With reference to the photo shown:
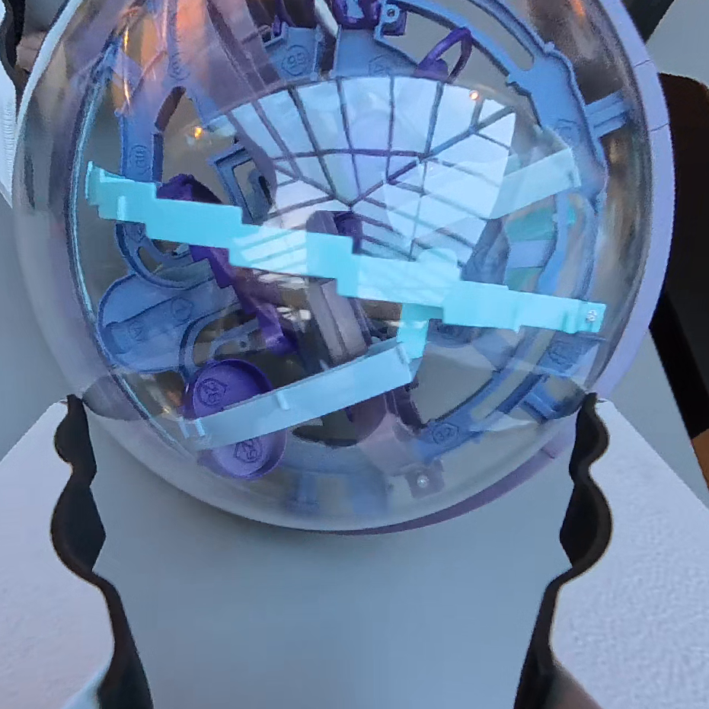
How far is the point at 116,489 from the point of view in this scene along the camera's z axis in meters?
0.201

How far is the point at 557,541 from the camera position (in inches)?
9.01

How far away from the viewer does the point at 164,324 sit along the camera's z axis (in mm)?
132

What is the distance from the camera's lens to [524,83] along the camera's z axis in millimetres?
135

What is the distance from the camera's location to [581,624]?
0.236ft

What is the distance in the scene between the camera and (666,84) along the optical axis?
1.400 feet

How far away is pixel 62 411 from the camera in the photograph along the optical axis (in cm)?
11.7

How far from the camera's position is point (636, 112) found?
14.0 centimetres

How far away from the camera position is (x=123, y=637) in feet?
0.229
